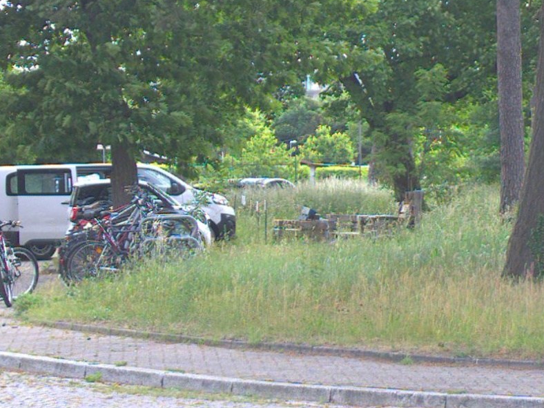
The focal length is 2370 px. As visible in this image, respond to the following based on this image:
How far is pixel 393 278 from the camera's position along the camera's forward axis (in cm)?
2487

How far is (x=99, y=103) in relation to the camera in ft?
124

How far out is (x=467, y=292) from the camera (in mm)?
23051

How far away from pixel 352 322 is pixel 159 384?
261 centimetres

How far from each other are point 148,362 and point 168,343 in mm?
1468

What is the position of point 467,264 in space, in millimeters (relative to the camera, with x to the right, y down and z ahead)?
(2113, 656, 25599)

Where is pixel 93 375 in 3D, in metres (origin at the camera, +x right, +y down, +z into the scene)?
(-1.43, 1.37, 18.99)

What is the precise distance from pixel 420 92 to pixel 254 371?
42277 millimetres

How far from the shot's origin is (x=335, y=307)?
2246 cm

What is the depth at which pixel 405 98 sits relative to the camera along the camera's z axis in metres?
60.4

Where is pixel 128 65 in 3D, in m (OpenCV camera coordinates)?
(-2.20, -2.12, 36.46)

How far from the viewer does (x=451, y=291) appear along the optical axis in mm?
22772

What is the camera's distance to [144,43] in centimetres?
3664

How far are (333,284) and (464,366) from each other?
5.12 metres

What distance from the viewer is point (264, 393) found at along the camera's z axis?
17501 mm

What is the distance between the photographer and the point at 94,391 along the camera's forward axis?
1719 cm

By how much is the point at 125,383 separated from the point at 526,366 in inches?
124
